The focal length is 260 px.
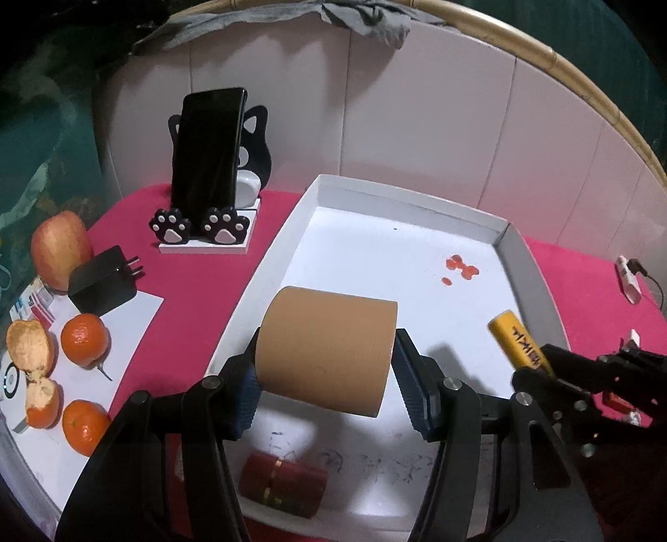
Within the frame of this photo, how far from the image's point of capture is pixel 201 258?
22.8 centimetres

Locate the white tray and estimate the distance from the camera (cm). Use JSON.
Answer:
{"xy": [292, 234], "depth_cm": 23.1}

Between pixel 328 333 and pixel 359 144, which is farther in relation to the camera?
pixel 359 144

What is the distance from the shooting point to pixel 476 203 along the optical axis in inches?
11.93

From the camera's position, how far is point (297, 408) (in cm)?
14.3

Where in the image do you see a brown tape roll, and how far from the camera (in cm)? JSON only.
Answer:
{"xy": [325, 355], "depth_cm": 8.3}

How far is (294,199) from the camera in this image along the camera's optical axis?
316 mm

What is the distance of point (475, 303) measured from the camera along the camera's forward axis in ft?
0.703

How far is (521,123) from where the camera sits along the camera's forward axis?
8.37 inches

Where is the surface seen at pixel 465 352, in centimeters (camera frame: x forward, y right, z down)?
(17.7, 10.8, 6.3)

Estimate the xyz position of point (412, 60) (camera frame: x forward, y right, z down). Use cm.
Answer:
(19.6, 9.0, -23.0)

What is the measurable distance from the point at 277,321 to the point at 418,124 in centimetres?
27.5

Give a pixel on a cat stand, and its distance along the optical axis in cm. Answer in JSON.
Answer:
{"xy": [204, 227], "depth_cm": 21.6}

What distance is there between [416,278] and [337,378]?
0.173m

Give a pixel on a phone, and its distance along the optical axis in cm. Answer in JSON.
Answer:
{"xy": [209, 150], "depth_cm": 21.6}

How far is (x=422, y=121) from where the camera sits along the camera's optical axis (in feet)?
0.805

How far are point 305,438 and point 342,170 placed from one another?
285 mm

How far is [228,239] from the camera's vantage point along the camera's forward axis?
0.743ft

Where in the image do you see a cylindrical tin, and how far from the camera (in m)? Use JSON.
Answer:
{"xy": [284, 486], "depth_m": 0.089}

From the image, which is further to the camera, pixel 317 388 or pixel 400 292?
pixel 400 292

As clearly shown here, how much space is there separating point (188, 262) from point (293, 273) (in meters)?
0.107

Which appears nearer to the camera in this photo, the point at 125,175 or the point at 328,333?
the point at 328,333

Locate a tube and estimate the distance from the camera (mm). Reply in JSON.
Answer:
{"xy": [519, 342], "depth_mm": 115}
